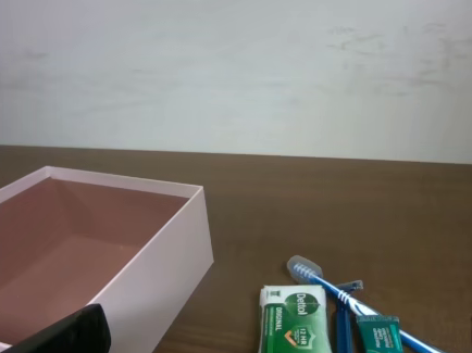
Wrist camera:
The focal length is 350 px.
Does the blue-white toothbrush at (306, 272) lie left or right of the jaws?
A. left
B. right
B.
Is the blue-white toothbrush at (306, 272) beyond where the jaws end up after a 30 centimeters advance along their pointing direction?
A. Yes
B. No
B.
Is the toothpaste tube at (379, 326) positioned less than 10 centimeters from the arm's fingertips?
A. No
B. Yes
A.
